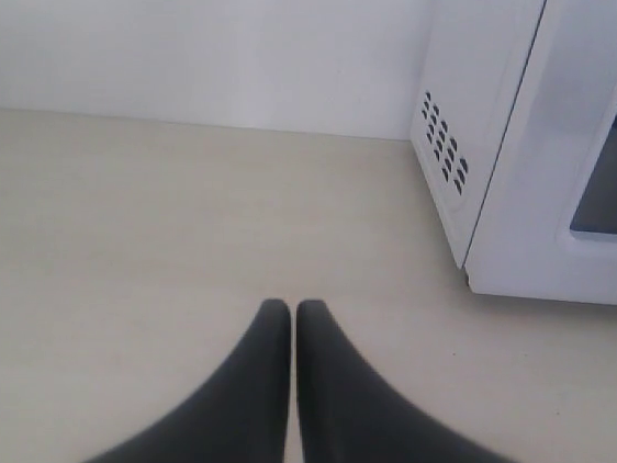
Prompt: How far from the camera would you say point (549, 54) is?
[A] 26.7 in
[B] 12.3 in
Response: B

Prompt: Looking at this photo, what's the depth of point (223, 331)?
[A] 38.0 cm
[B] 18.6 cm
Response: A

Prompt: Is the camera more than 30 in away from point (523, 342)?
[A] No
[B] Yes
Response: A

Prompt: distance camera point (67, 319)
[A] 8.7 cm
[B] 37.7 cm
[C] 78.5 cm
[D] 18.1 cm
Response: B

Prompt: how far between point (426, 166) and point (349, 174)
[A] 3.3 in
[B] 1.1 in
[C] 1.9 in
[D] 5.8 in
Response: A

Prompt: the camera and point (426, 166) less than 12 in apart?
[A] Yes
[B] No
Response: B

